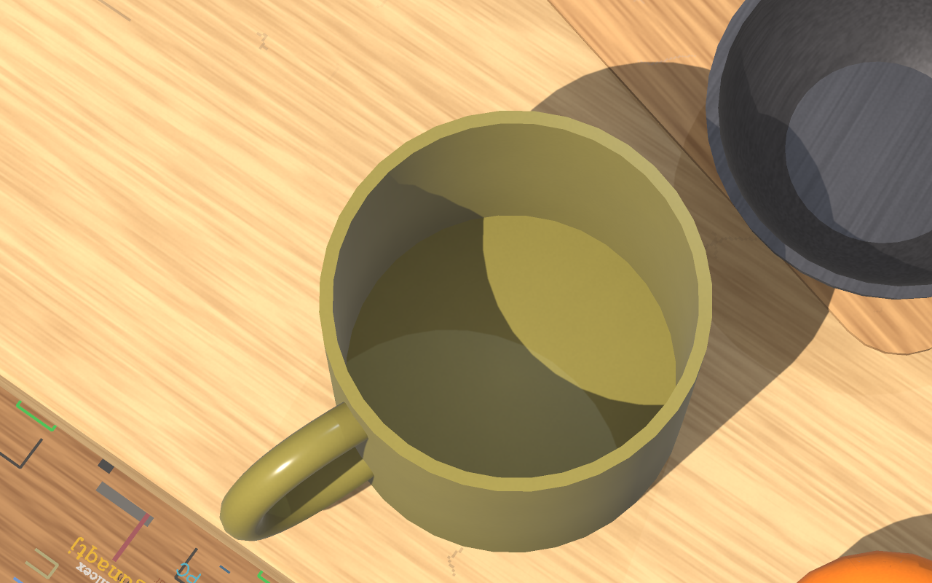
What's the length of the vector from point (277, 368) to the mug located at (498, 339) in centimeters? Return JSON.
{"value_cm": 5.5}
Can you tell how far the mug located at (498, 339) is from the camera in centimeters? Return JSON.
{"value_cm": 72.9}
Report the depth value at point (838, 71). (in centimeters) Return JSON.
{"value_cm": 74.5}
depth from camera for point (242, 566)
(in centimeters) Return JSON.
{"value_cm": 163.9}
Depth to point (389, 478), please. (in centimeters) Return JSON.
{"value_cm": 68.6}
Report the depth value at point (277, 368). (in centimeters) Return JSON.
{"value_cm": 73.2}
please estimate depth for point (257, 538)
(in centimeters) Return JSON.
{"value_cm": 68.5}
